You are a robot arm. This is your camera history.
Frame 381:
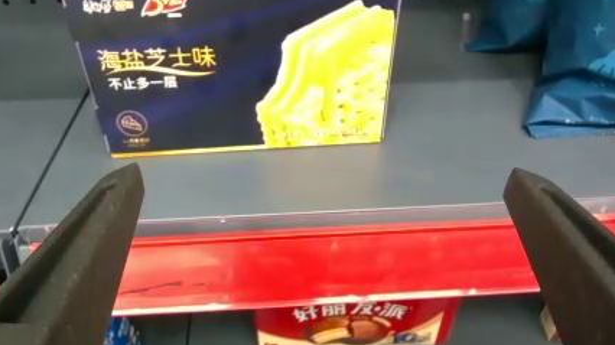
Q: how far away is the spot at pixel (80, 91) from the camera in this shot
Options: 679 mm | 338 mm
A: 338 mm
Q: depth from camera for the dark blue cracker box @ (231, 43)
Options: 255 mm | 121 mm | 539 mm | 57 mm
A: 255 mm
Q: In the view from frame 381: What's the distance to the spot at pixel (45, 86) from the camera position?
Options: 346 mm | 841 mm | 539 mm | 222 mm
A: 346 mm
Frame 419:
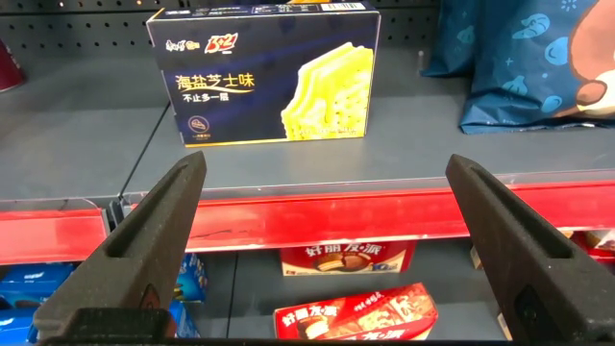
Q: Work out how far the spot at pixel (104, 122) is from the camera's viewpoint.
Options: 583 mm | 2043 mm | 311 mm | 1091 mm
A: 311 mm
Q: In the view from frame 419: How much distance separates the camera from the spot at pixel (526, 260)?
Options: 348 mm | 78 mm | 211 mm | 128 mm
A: 78 mm
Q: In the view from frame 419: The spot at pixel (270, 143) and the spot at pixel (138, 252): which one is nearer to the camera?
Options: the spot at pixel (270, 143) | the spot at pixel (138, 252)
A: the spot at pixel (138, 252)
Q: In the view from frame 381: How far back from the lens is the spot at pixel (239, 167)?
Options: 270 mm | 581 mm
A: 270 mm
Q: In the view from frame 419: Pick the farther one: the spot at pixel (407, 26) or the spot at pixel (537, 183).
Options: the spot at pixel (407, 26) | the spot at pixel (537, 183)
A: the spot at pixel (407, 26)
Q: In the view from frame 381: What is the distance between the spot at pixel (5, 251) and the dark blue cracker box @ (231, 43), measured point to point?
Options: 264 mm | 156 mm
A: 156 mm
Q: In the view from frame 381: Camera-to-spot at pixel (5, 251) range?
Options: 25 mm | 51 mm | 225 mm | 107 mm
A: 225 mm
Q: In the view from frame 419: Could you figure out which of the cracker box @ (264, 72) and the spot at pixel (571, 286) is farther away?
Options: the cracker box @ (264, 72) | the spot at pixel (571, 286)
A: the cracker box @ (264, 72)
